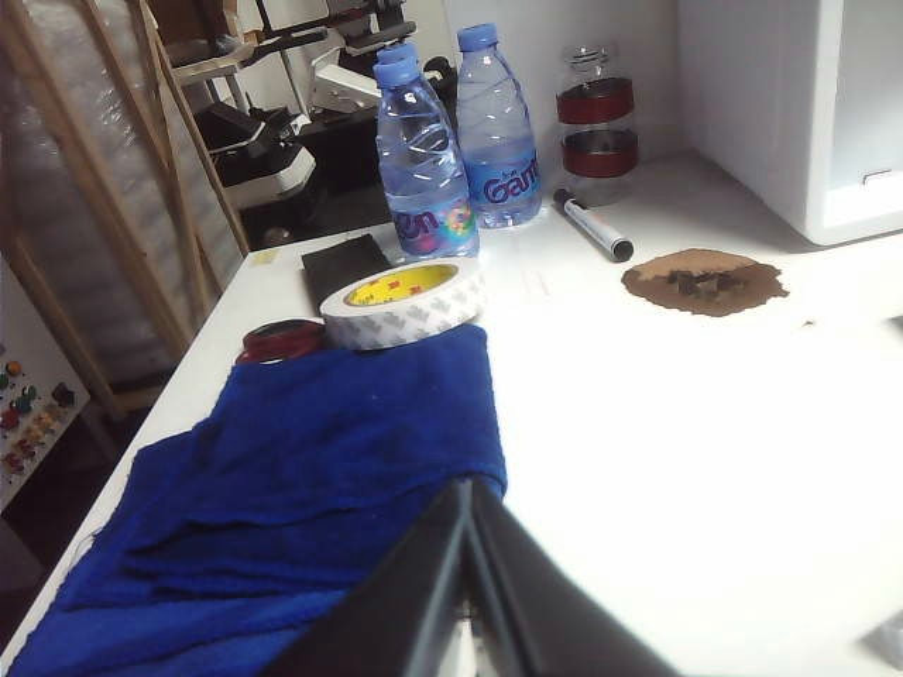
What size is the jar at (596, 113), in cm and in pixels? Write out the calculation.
Real size ≈ 13.5 cm
Edges: (590, 46), (604, 203)
Size in the image = sqrt((604 - 590)^2 + (203 - 46)^2) = 158 px
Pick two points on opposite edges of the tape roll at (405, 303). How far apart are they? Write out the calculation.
Real size ≈ 10.9 cm
Edges: (326, 328), (483, 281)
Size in the image = sqrt((483 - 326)^2 + (328 - 281)^2) = 164 px
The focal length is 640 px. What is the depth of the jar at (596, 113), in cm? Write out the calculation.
Distance = focal length * real size / size in the image = 640 * 13.5 / 158 = 54.7 cm
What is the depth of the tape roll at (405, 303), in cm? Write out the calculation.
Distance = focal length * real size / size in the image = 640 * 10.9 / 164 = 42.5 cm
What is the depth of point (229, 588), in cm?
27.0
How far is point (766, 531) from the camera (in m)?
0.25
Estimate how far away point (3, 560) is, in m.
1.03
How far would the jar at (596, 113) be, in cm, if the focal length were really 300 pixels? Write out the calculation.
Distance = focal length * real size / size in the image = 300 * 13.5 / 158 = 25.6 cm
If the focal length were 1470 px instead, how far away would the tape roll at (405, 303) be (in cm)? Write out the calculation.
Distance = focal length * real size / size in the image = 1470 * 10.9 / 164 = 97.7 cm
